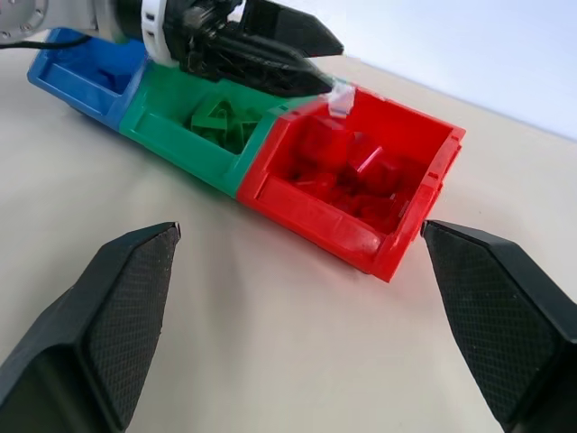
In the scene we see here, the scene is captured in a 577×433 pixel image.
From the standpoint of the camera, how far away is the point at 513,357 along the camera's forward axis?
0.065 m

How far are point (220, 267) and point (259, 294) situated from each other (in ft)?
0.106

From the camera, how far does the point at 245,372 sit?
18.3 centimetres

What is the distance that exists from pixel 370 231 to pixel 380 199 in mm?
45

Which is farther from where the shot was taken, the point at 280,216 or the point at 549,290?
the point at 280,216

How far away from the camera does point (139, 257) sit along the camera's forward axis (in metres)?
0.074

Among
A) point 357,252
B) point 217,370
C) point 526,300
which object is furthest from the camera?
point 357,252

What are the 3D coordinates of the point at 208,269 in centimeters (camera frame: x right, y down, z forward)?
(-4.9, 3.5, 23.1)

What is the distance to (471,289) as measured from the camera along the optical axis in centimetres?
7.8

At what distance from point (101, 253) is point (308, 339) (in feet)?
0.506

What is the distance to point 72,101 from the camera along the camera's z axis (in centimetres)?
29.8

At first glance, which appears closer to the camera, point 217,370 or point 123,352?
point 123,352

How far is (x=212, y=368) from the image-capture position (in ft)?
0.595

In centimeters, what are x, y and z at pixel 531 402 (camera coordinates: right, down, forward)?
(4.3, 3.3, 6.1)

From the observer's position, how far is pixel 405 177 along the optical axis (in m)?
0.301

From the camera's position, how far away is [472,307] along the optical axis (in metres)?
0.077

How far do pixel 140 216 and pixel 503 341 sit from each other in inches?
9.47

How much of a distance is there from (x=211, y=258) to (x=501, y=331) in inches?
7.57

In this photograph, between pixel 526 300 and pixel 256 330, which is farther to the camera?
pixel 256 330

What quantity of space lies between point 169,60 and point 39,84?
16.8 cm

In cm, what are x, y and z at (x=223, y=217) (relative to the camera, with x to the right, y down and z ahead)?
(-4.6, 0.2, 27.0)

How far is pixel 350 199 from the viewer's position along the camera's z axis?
27.2 cm

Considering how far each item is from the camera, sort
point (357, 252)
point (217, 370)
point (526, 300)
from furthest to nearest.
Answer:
1. point (357, 252)
2. point (217, 370)
3. point (526, 300)
